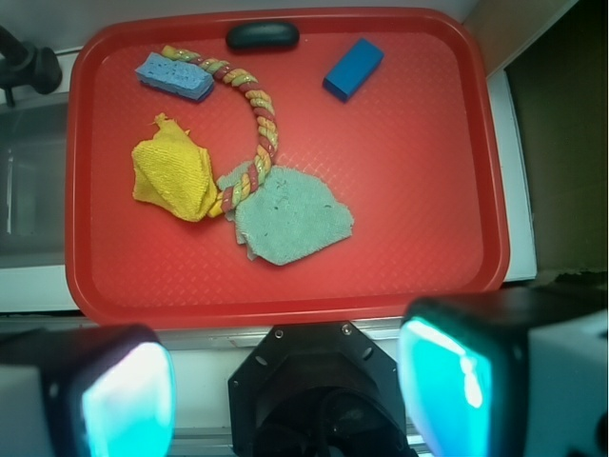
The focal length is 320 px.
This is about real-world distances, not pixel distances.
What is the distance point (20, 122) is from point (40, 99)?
0.108ft

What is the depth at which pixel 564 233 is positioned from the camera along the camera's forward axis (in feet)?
0.910

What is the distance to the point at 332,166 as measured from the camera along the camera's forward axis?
0.994 feet

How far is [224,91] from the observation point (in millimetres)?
308

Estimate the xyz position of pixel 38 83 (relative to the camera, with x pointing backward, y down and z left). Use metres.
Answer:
(-0.296, -0.154, 0.258)

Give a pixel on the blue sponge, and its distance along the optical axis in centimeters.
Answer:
(173, 77), 29.2 centimeters

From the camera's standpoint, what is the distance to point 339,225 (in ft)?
0.956

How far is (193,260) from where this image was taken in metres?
0.292

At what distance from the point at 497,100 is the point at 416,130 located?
10.8 centimetres

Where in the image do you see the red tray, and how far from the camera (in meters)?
(410, 190), 0.304 meters

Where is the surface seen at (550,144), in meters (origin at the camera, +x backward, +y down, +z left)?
(-0.286, -0.087, -0.256)

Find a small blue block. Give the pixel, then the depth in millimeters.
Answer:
[353, 69], 304 millimeters

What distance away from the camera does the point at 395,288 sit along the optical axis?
294 millimetres

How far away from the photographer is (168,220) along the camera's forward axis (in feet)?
0.967

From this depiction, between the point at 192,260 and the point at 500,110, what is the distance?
0.358m

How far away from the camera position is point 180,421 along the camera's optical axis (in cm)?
28.7

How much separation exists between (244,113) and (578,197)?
320mm

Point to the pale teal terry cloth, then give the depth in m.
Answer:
(290, 216), 0.288 m

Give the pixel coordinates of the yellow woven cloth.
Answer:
(171, 179)
